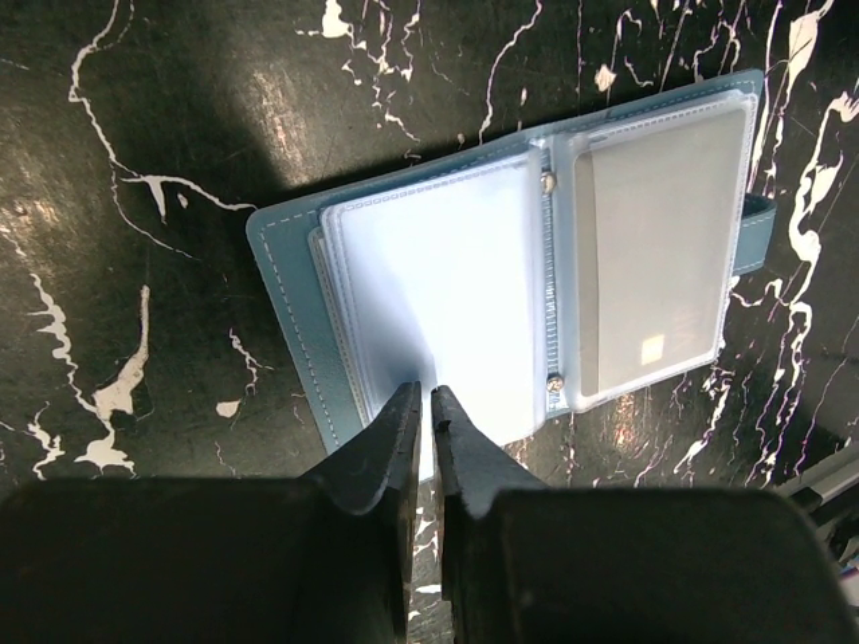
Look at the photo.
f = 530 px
- am I lined up on the card holder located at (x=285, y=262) to within 3 centimetres
Return a boolean.
= false
- Approach-axis distance from fingertips to the card holder, please. Report lengths in centimeters. Number only.
= 1.1
